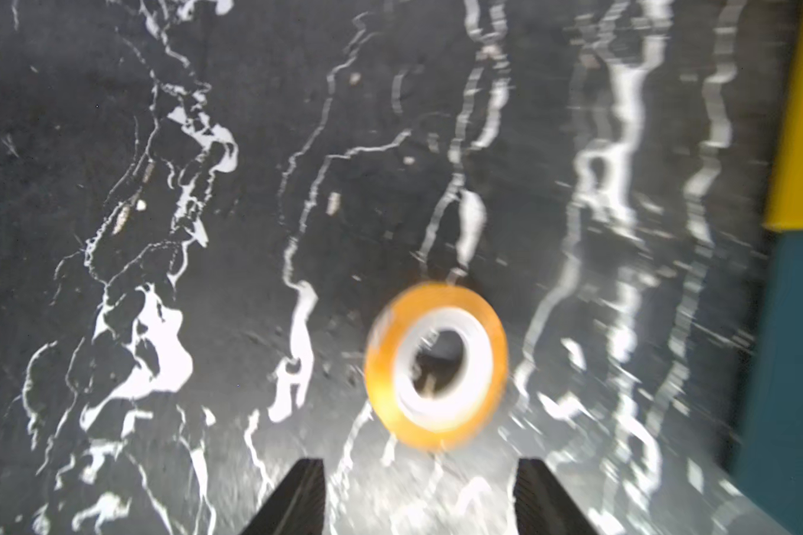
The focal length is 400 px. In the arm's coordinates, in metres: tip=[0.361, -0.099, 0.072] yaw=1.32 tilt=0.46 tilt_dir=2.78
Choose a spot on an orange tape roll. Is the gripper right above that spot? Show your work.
Orange tape roll: pixel (430, 420)
Spot straight below the gripper: (416, 397)
Offset right in the image ≈ 0.005 m
Offset up in the image ≈ -0.008 m
Image right, in the arm's axes = (cos(yaw), sin(yaw)) = (cos(1.32), sin(1.32)) = (0.248, 0.969)
Image up, in the arm's axes = (-sin(yaw), cos(yaw)) = (-0.969, 0.248)
Move = offset right × image right + offset up × image up = 0.005 × (0.248, 0.969) + (-0.008) × (-0.969, 0.248) = (0.009, 0.003) m
Goal = tip + move = (0.361, -0.099) + (0.009, 0.003) = (0.370, -0.096) m
Distance to move = √(0.009² + 0.003²) = 0.009 m
Lined up (within 0.02 m)? 0.009 < 0.02, so yes
